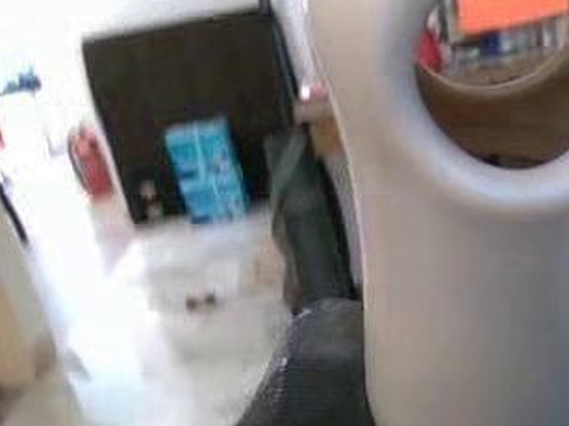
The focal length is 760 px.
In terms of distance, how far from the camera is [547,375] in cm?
5.9

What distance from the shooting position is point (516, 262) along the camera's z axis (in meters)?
0.055

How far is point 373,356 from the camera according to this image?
0.216 ft

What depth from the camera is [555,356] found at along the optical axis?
0.191 ft

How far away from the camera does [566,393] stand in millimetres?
61

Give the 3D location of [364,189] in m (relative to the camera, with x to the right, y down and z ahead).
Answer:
(0.006, -0.002, 0.060)

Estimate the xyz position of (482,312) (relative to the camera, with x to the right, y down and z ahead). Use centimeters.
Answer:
(1.5, 0.8, 5.7)

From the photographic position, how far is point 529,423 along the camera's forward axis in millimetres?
61

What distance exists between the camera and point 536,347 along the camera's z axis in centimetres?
5.8

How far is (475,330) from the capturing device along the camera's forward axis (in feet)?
0.188

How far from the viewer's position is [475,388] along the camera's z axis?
0.060m
